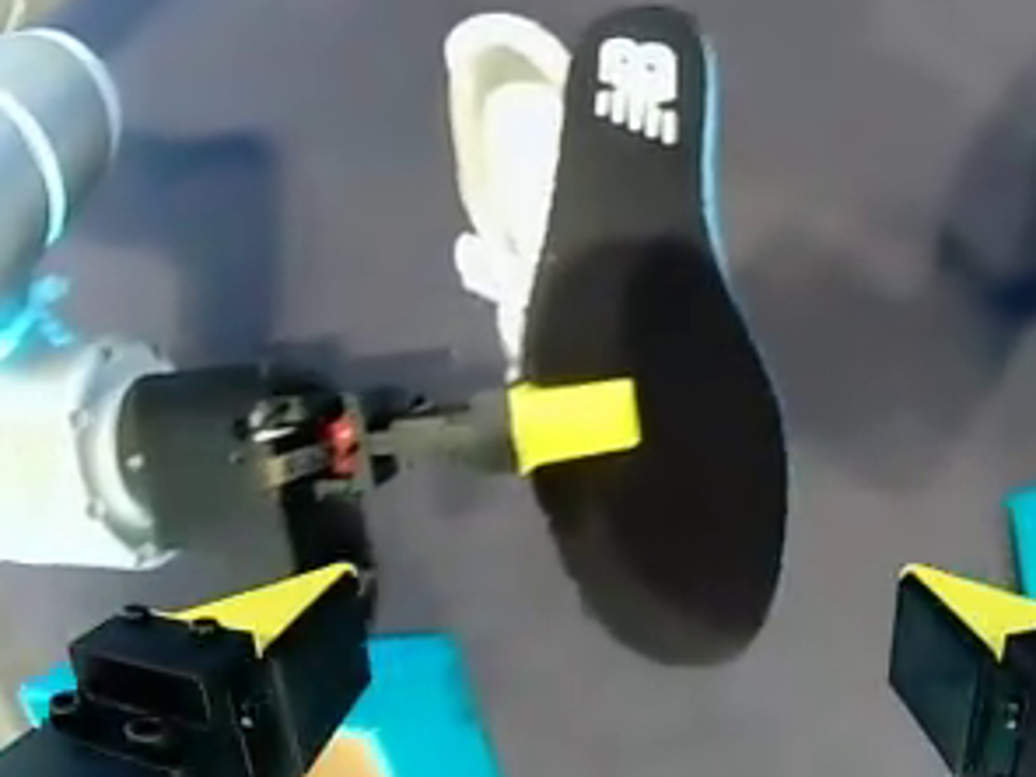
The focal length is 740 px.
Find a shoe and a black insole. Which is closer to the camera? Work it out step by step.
Shoe: pixel (509, 64), depth ~ 39.6 cm
Black insole: pixel (673, 526), depth ~ 23.6 cm
Comparison: 23.6 < 39.6
Answer: black insole
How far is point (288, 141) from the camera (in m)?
0.507
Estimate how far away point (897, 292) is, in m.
0.457
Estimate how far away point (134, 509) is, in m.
0.223
